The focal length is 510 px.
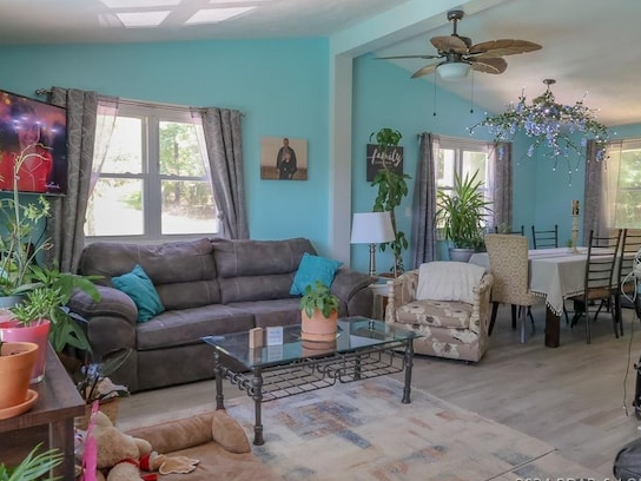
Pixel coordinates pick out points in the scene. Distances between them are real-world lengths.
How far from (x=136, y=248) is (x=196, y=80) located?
1.62 meters

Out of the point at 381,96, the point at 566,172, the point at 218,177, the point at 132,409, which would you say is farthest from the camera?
the point at 566,172

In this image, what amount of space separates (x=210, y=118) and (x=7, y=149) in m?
1.79

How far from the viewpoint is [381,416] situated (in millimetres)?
2910

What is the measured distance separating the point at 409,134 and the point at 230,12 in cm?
287

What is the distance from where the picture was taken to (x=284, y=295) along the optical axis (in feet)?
14.6

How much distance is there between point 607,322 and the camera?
18.0 ft

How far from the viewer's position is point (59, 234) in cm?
384

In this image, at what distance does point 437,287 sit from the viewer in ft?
14.2

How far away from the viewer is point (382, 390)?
3328 mm

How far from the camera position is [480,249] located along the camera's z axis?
247 inches

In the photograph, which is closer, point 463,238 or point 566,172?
point 463,238

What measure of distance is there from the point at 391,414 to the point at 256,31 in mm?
3392

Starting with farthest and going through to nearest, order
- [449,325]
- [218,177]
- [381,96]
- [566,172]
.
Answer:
[566,172], [381,96], [218,177], [449,325]

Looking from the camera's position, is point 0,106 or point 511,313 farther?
point 511,313

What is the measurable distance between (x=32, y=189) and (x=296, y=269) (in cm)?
220

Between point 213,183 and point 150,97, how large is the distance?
90cm

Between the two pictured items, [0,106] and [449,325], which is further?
[449,325]

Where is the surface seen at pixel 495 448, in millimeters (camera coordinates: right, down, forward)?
(875, 1040, 2532)

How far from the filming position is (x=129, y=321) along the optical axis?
326 cm

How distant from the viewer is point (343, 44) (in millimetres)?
4999

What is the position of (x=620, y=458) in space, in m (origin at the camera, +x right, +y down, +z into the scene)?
(0.78, 0.57, 1.32)

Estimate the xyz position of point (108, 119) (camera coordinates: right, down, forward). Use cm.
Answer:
(-173, -99, 415)
